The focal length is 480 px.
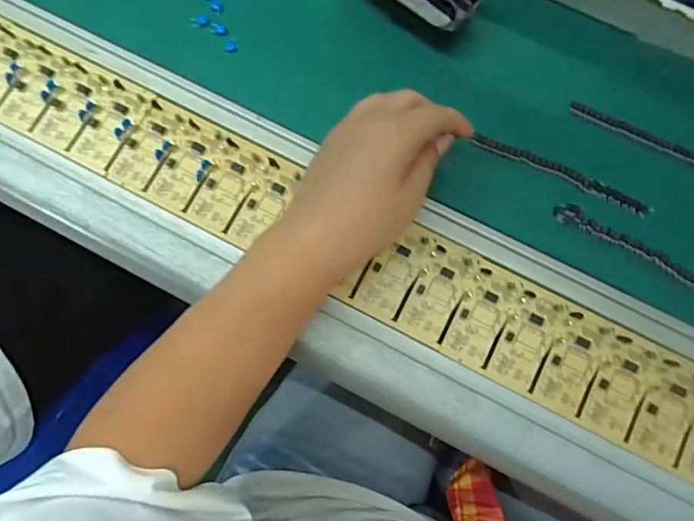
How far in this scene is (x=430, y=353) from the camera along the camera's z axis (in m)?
0.335

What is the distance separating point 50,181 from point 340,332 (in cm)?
23.9

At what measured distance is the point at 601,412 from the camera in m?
0.331

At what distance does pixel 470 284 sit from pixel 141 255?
23.6 centimetres

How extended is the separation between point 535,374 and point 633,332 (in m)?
0.074

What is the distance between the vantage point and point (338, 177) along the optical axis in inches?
10.65

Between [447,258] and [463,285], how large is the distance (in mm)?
23

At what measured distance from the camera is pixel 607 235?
33.4 centimetres

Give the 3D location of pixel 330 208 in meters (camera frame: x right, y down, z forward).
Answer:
(-0.009, -0.029, 0.271)

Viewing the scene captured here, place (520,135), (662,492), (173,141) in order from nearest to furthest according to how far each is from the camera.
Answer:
(662,492), (173,141), (520,135)

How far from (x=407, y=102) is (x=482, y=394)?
196mm

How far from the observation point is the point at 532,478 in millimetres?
317

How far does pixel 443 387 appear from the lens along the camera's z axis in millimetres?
325

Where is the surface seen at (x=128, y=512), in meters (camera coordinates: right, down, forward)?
(-0.116, 0.134, 0.268)

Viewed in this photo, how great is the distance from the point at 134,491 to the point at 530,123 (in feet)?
1.335

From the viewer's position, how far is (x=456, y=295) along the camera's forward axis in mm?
347

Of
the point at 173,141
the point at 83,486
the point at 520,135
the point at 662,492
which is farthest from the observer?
the point at 520,135

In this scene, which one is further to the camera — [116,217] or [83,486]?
[116,217]

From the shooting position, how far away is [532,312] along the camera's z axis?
1.130 ft

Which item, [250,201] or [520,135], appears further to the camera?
[520,135]

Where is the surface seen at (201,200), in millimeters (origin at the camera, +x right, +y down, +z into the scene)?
(-109, -45, 365)

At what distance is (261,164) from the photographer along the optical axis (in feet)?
1.204

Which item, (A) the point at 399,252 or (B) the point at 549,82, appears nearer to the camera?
(A) the point at 399,252
